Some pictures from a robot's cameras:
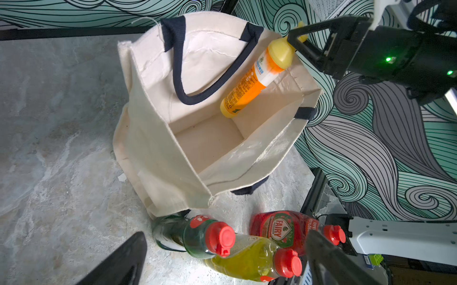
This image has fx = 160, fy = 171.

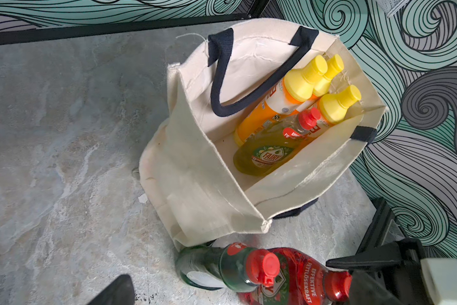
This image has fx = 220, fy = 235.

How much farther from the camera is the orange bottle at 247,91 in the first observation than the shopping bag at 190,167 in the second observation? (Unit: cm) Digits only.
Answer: 13.6
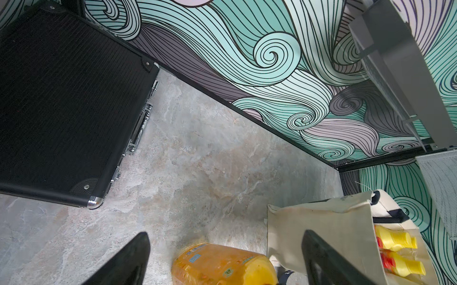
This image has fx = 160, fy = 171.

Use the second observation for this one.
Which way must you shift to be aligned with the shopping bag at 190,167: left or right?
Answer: left
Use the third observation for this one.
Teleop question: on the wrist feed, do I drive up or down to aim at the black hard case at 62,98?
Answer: up
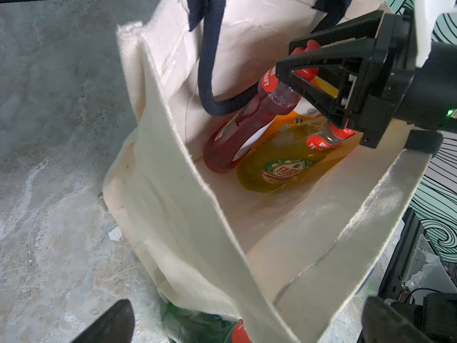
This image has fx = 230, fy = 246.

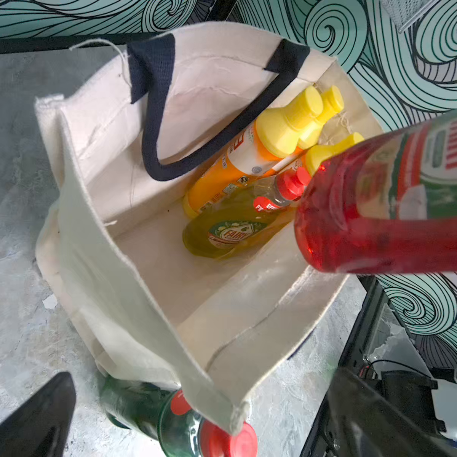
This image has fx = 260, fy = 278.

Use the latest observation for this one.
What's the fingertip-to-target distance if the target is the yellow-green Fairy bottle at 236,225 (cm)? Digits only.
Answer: 24.4
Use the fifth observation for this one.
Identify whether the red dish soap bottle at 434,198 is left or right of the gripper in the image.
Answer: right
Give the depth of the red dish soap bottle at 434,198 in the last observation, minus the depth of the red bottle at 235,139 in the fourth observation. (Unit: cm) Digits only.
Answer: -18.2
